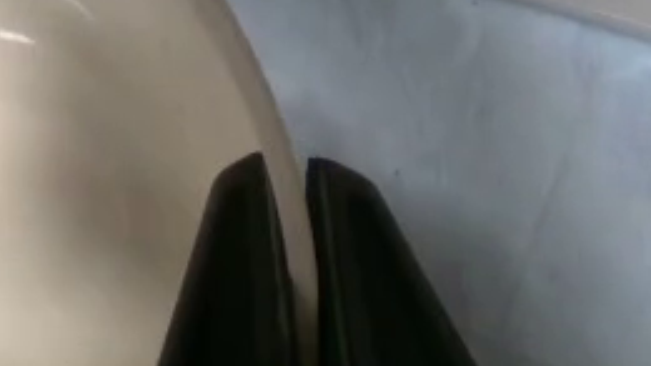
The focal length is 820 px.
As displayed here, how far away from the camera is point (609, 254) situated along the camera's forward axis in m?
0.69

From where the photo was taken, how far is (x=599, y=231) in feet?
2.26

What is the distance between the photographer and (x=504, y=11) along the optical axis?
718mm

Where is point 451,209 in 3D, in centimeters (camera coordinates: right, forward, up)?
(10.3, 70.3, -2.2)

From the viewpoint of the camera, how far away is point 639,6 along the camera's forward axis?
1.904ft

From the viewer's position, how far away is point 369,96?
719mm

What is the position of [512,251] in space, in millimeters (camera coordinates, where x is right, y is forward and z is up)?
(150, 694, -57)

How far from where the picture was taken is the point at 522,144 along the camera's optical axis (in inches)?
27.66

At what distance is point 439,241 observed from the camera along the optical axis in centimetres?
70.2

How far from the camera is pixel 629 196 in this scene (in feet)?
2.26

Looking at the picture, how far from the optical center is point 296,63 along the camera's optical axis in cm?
72.8

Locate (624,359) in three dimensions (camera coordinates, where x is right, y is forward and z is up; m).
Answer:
(0.233, 0.674, -0.140)

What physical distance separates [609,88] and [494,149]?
0.10 metres

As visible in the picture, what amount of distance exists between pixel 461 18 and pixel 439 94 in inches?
2.65
